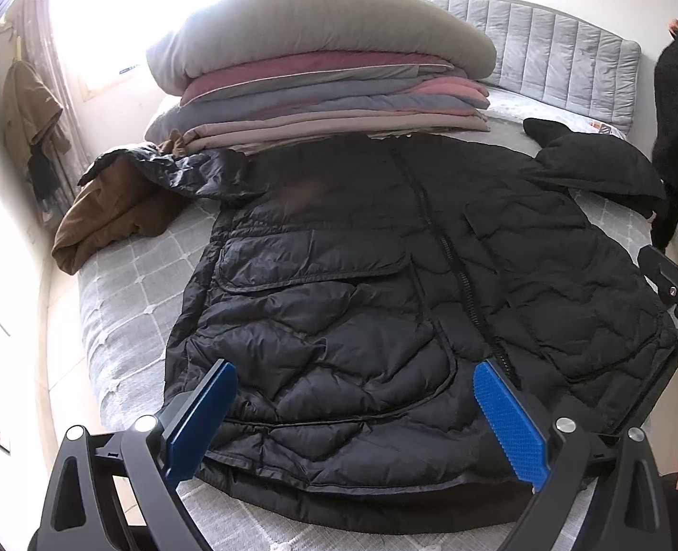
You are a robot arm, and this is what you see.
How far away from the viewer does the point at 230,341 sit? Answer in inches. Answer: 9.0
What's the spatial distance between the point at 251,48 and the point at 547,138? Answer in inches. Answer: 31.9
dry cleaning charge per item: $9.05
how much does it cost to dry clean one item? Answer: it costs $9.05 per item.
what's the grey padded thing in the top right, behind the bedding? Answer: it looks like the headboard of a bed.
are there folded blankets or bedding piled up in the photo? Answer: yes, there's a pile
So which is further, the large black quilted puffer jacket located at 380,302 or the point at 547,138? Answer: point at 547,138
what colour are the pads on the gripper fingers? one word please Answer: blue
